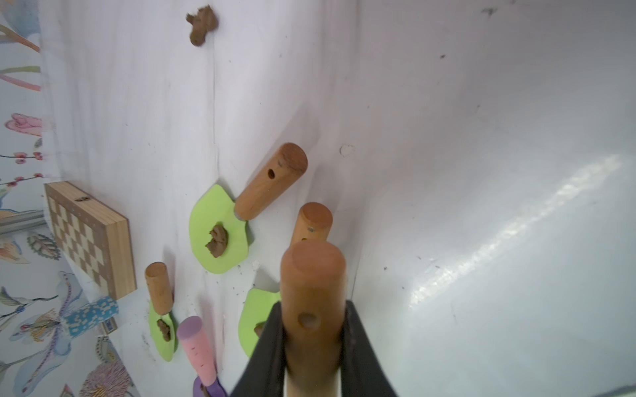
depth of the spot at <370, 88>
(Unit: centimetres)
13.9

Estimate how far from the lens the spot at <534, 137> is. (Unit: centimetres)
10.7

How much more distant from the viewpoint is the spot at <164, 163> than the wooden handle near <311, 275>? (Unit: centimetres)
19.1

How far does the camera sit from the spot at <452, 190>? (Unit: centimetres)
12.7

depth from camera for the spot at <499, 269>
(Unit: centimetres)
12.3

